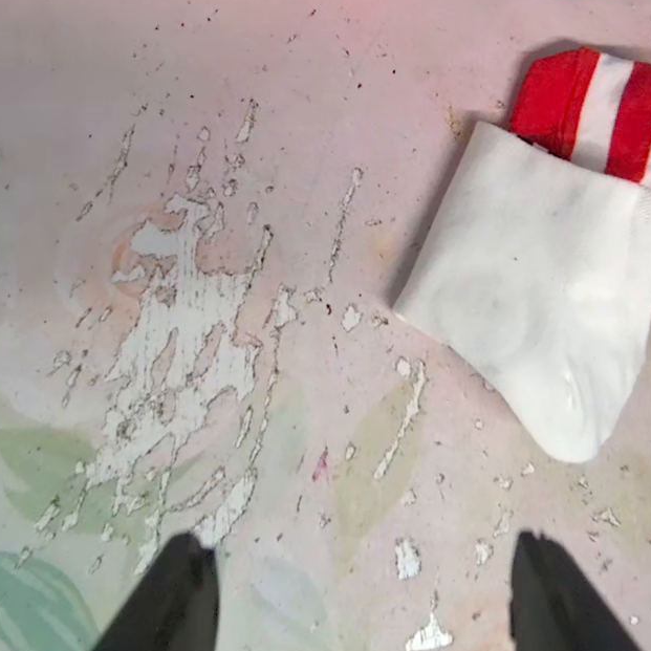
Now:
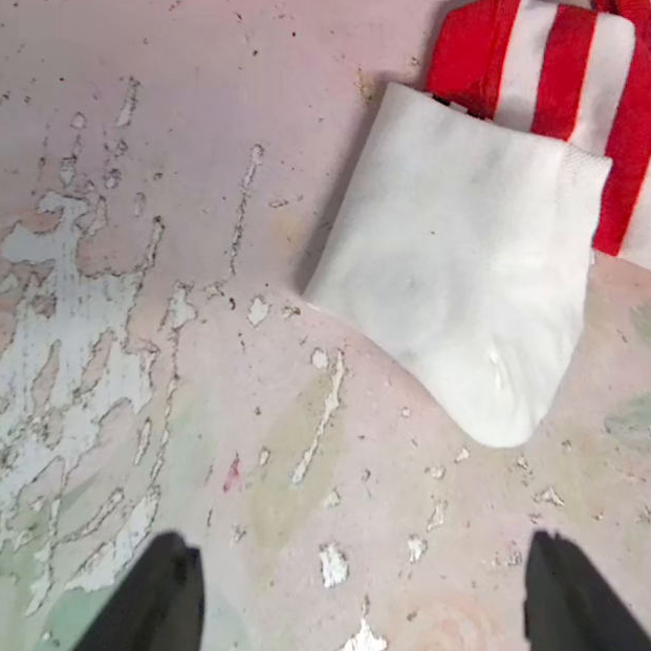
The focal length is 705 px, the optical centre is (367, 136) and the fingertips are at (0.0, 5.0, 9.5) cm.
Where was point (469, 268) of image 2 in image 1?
[547, 293]
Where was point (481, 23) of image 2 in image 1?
[563, 74]
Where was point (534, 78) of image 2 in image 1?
[608, 126]
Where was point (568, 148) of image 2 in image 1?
[643, 191]
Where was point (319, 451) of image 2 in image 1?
[399, 452]
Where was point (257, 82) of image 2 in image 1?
[360, 112]
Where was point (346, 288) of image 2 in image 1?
[435, 303]
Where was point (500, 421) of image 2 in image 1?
[570, 438]
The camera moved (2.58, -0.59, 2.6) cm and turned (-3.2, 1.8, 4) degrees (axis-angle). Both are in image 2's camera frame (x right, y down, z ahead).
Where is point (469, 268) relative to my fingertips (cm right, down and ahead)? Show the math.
Same point in image 1: (547, 293)
Lens distortion: small
With the camera's turn undone = (547, 293) rotated by (3.2, -1.8, -4) degrees = (531, 239)
Disparity in x = 531 - 469 = 62 px
Pixels from centre = 531 - 367 = 164 px
Depth = (focal length * move right - pixels from centre * move ahead) / disparity = (705 * 2.58 - 164 * 2.6) / 62 = (1818.9 - 426.4) / 62 = 1392.5 / 62 = 22.5 cm
Right of the camera ~ 3.3 cm
Down from the camera ~ 3.9 cm
From the fingertips = (right, down, depth) - fingertips = (3.3, 3.9, 22.5) - (0.0, 5.0, 9.5) = (3.3, -1.1, 13.0) cm
Between the fingers? no
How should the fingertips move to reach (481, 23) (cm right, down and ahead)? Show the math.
Same point in image 1: (563, 74)
Lens distortion: small
With the camera's turn undone = (563, 74) rotated by (3.2, -1.8, -4) degrees = (534, 22)
Disparity in x = 534 - 481 = 53 px
Pixels from centre = 534 - 367 = 167 px
Depth = (focal length * move right - pixels from centre * move ahead) / disparity = (705 * 2.58 - 167 * 2.6) / 53 = (1818.9 - 434.2) / 53 = 1384.7 / 53 = 26.1 cm
Right of the camera ~ 4.3 cm
Down from the camera ~ -3.9 cm
From the fingertips = (right, down, depth) - fingertips = (4.3, -3.9, 26.1) - (0.0, 5.0, 9.5) = (4.3, -8.9, 16.6) cm
Between the fingers? no
